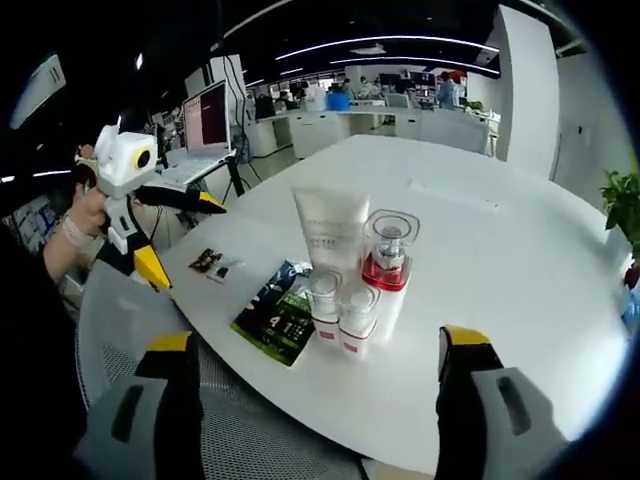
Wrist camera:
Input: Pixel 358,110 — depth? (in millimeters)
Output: 2266
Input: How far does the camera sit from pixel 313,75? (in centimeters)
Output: 421.9
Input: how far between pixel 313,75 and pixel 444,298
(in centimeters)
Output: 586.0
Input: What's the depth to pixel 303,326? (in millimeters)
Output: 258
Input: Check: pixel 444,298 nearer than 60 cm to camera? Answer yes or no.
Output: yes
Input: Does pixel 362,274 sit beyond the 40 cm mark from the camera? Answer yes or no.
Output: no
